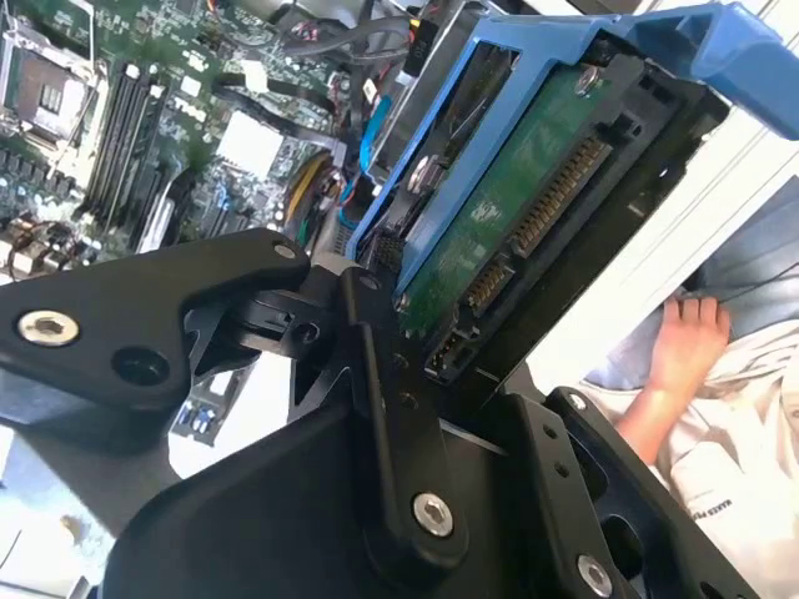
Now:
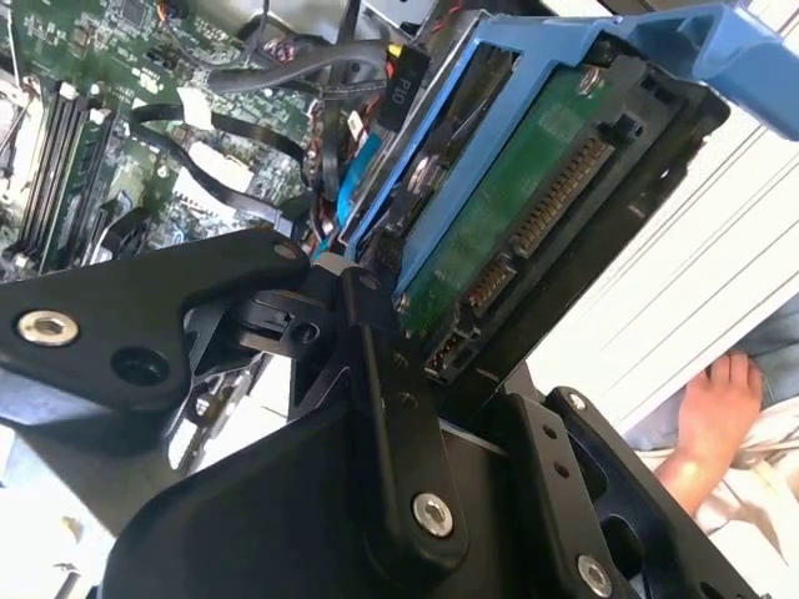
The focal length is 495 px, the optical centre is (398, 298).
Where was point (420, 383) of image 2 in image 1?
on the gripper
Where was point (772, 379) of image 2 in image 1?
[734, 319]
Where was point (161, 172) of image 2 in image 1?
[206, 138]
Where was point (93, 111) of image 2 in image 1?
[153, 87]
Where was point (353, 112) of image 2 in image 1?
[368, 80]
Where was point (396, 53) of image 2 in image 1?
[416, 24]
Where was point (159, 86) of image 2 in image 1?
[204, 65]
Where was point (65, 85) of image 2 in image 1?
[131, 66]
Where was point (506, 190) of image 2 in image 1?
on the gripper
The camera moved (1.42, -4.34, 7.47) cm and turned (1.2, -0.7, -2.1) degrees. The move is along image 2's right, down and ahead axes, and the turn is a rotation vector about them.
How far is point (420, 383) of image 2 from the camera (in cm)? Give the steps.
In image 1: it moves with the camera, so can't triangulate
Depth by eye ≈ 8.9 cm
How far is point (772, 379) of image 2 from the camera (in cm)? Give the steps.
In image 1: (734, 319)
Lens distortion: small
Corrected for the turn = (734, 319) rotated by (-1.2, 0.7, 2.1) degrees = (742, 342)
Shift in y = 342 - 379 = -37 px
Pixels from centre = 342 - 298 = 44 px
Depth = (focal length · move down - pixels from centre · move ahead) / shift = (495 · (-4.34) - 44 · 7.47) / (-37) = (-2148.3 - 328.68) / (-37) = -2476.98 / (-37) = 66.9 cm
